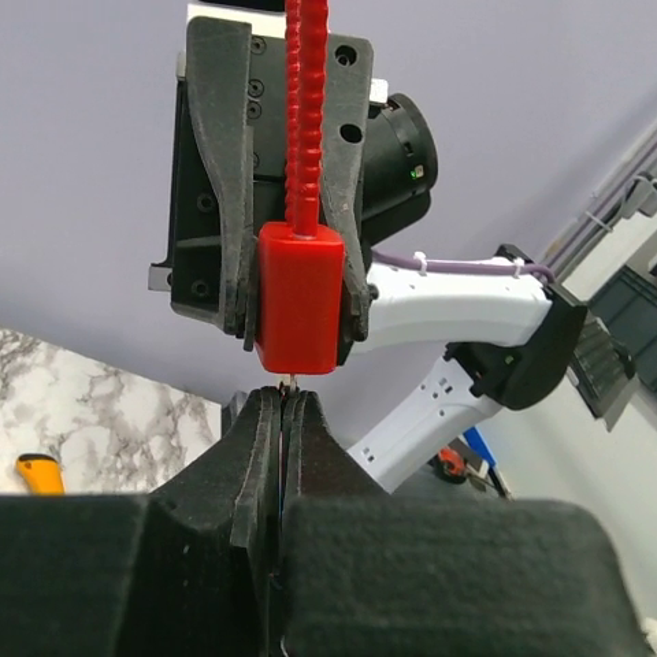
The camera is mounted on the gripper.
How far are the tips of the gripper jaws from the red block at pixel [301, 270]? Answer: around 1.9 in
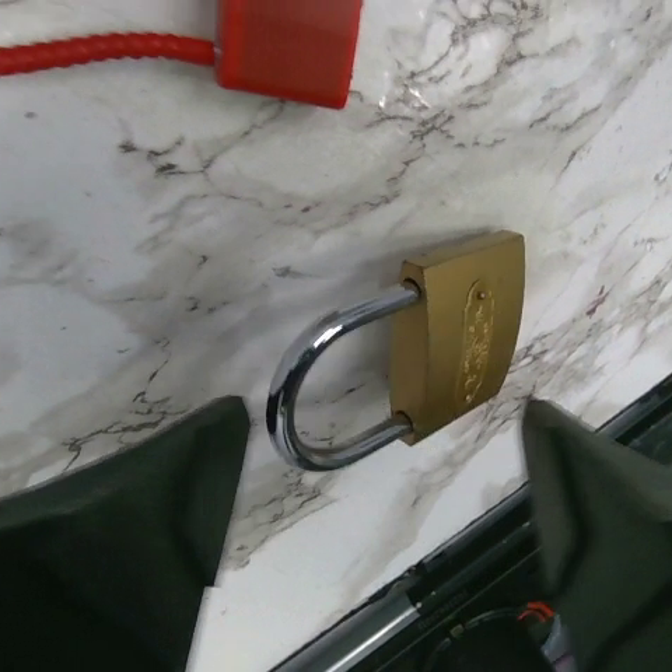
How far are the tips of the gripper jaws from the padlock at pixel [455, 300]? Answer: around 1.7 in
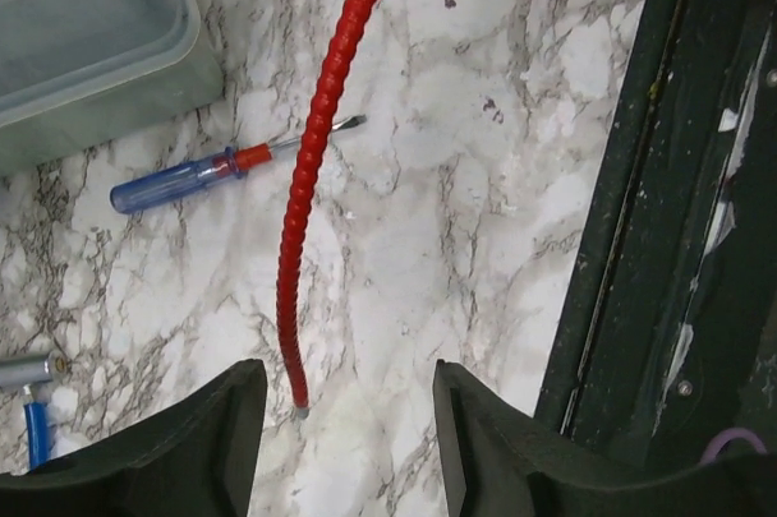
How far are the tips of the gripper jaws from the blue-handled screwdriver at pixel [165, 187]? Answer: around 10.8 in
